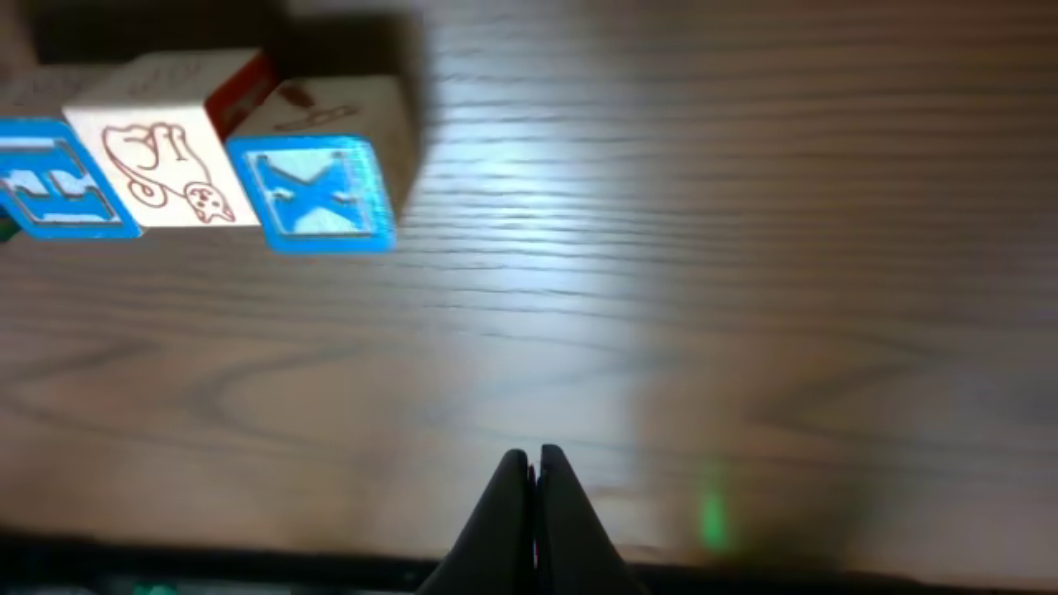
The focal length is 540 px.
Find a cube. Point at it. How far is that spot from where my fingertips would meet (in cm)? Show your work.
Where the fingertips would meet: at (522, 492), depth ≈ 9.5 cm
Cube: at (152, 121), depth ≈ 10.5 cm
Ahead = object depth - fingertip depth = 10.5 - 9.5 = 1.0 cm
Right of the fingertips ≈ -7.3 cm
Down from the fingertips ≈ -6.9 cm
Distance = √(ahead² + right² + down²) = √(1.0² + (-7.3)² + (-6.9)²) = 10.1 cm
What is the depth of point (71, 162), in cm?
11.2
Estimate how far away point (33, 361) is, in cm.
21.4
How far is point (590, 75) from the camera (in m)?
0.123
